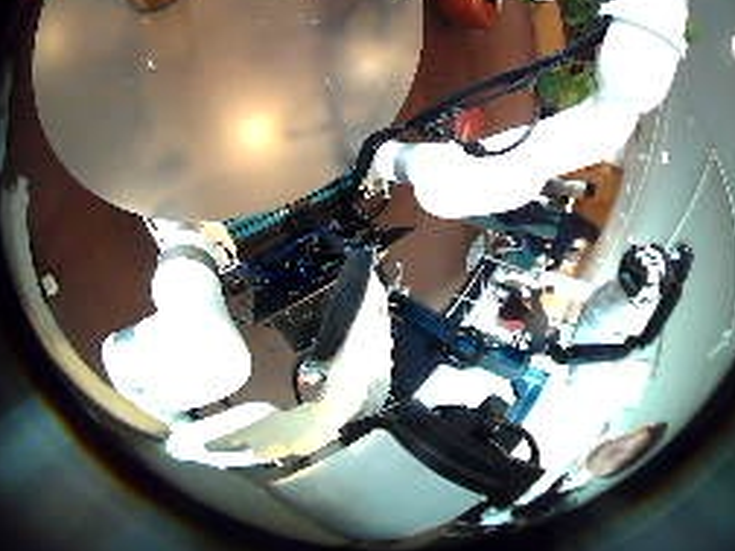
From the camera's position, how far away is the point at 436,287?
9.353 ft

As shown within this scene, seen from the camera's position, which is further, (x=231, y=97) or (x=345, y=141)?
(x=345, y=141)

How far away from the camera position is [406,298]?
0.847 m

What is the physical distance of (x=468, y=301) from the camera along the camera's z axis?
11.384 feet

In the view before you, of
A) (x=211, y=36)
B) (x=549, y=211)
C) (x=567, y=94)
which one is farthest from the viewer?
(x=549, y=211)

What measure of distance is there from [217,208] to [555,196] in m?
8.672

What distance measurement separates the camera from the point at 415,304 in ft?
2.715

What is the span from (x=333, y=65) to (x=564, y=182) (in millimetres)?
8488

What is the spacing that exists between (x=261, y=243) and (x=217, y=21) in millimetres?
417

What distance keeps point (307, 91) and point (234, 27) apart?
16.5 cm

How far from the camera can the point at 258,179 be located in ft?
1.061

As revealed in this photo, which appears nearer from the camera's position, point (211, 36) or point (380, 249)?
point (211, 36)

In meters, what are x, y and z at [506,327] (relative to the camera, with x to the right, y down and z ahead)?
(1.541, 0.783, 2.536)

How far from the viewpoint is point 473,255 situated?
329.4 cm

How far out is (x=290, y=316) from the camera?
2.129 feet

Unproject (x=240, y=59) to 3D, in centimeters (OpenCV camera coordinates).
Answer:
(-20.9, -27.3, 19.2)

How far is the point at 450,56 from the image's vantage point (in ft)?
3.866

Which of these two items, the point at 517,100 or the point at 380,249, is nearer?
the point at 380,249

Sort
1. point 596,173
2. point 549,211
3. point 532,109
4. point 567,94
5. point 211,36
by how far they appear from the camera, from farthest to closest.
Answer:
1. point 596,173
2. point 532,109
3. point 549,211
4. point 567,94
5. point 211,36

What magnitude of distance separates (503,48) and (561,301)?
434.8 centimetres

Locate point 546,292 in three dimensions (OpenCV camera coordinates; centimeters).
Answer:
(214.5, 49.1, 245.6)

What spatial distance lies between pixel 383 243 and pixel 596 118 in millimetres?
439

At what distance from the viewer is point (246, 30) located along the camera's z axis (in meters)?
0.163
